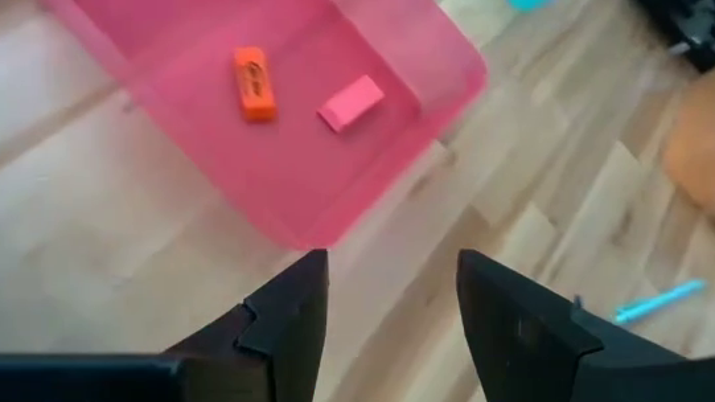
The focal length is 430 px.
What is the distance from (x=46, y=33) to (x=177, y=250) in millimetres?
152

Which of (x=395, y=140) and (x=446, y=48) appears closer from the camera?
(x=446, y=48)

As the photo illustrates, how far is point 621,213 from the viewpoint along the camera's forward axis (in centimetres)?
41.6

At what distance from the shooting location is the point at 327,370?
0.900 feet

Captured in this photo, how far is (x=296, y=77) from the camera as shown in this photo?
1.031 ft

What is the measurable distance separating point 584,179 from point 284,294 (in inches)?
15.89

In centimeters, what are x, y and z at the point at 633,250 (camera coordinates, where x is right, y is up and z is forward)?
(26.8, -4.8, 41.0)

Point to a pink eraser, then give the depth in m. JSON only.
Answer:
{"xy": [350, 103], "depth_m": 0.317}

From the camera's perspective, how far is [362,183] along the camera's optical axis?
12.43 inches

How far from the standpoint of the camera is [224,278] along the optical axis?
26.4 cm

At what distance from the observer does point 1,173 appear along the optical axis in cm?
23.2

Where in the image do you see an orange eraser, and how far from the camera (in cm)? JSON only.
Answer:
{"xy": [250, 83], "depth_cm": 29.0}

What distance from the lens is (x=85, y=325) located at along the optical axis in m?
0.231

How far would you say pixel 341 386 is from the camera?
0.904ft

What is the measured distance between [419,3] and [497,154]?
0.146m

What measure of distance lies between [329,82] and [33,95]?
186 mm

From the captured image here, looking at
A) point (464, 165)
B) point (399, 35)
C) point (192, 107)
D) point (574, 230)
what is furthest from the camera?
point (574, 230)

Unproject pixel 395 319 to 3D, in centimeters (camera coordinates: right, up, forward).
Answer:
(2.7, -8.3, 30.0)

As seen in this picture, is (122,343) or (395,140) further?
(395,140)
